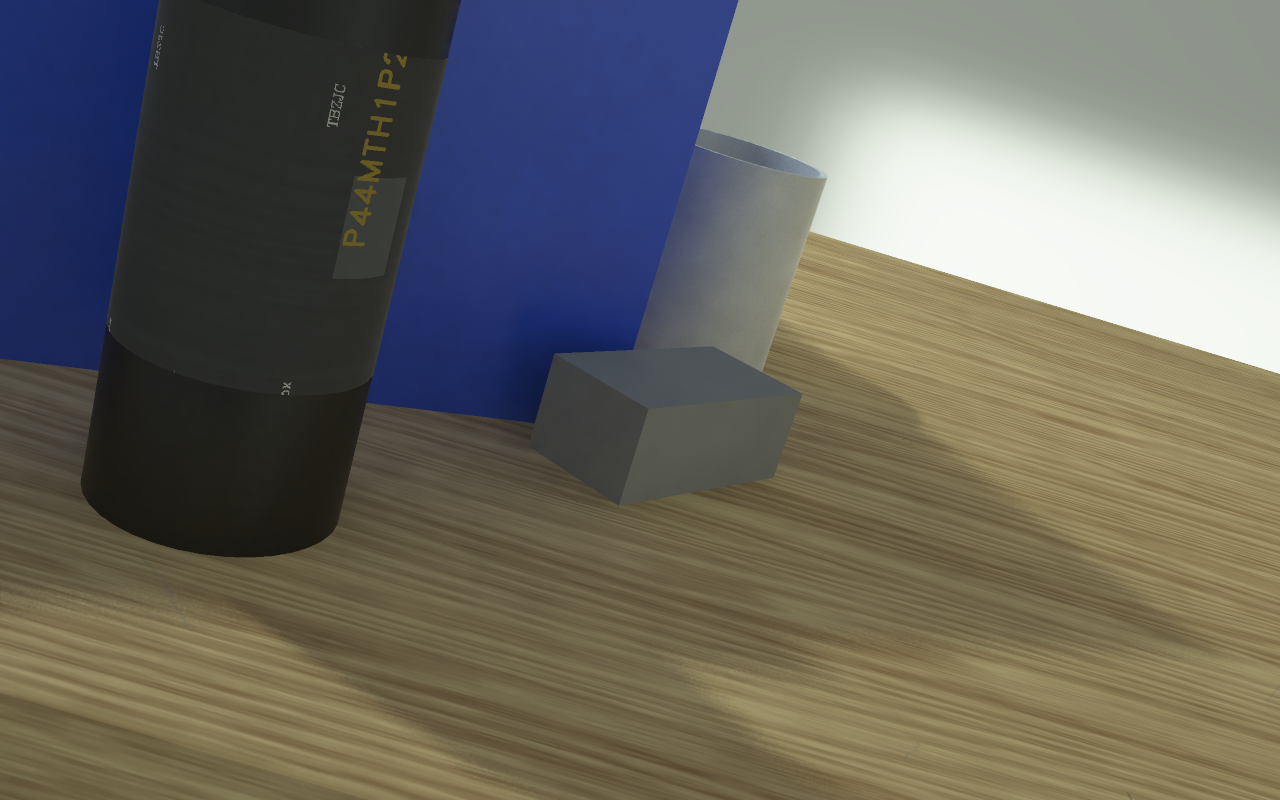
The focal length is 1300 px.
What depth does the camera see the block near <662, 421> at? ~0.375 meters
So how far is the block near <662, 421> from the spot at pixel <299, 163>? ~0.147 meters
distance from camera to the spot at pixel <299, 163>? ~0.260 meters
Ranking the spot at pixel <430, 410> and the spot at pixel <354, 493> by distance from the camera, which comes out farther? The spot at pixel <430, 410>
